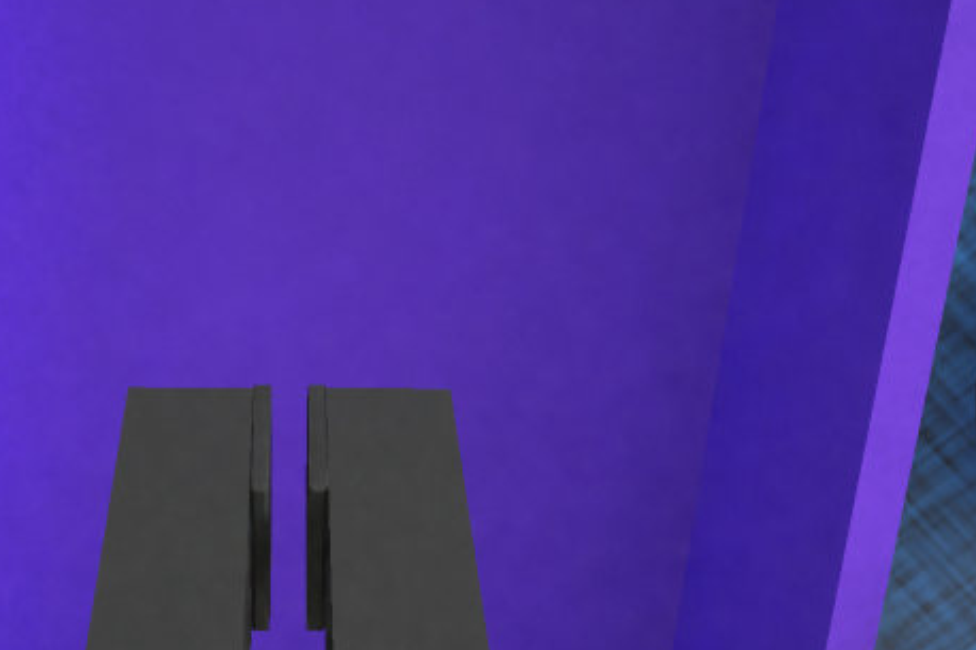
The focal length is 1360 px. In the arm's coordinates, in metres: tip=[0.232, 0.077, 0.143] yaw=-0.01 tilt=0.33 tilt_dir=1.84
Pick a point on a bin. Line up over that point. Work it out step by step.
Bin: at (295, 156)
Where the gripper would land: (341, 223)
Error right in the picture: about -0.008 m
Error up in the picture: about 0.013 m
Picture right, in the arm's axes = (cos(yaw), sin(yaw)) = (cos(-0.01), sin(-0.01)) = (1.000, -0.010)
Picture up, in the arm's axes = (-sin(yaw), cos(yaw)) = (0.010, 1.000)
Move = error right * picture right + error up * picture up = -0.008 * (1.000, -0.010) + 0.013 * (0.010, 1.000) = (-0.008, 0.013) m
New position = tip + move = (0.232, 0.077) + (-0.008, 0.013) = (0.224, 0.090) m
Length of the move = sqrt((-0.008)^2 + 0.013^2) = 0.015 m
Lined up to begin with (within 0.02 m)? 0.015 < 0.02, so yes
